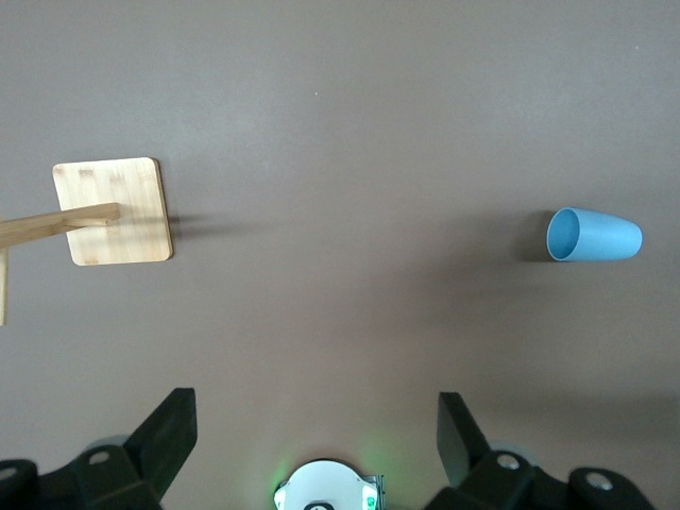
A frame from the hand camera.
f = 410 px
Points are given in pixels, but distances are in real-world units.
the point at <24, 205> ↔ the point at <151, 303> distance	24.7 cm
the point at <449, 170> depth value	62.1 cm
camera-to-point at <52, 24> distance	58.7 cm
the point at <151, 303> distance from viewpoint	68.1 cm
the point at <269, 239> observed depth	65.2 cm
depth at the point at <24, 205>	64.8 cm
the point at <52, 388>/the point at <243, 16> closer to camera	the point at <243, 16>
straight-line distance the point at <449, 170> to the point at <243, 16>	37.0 cm
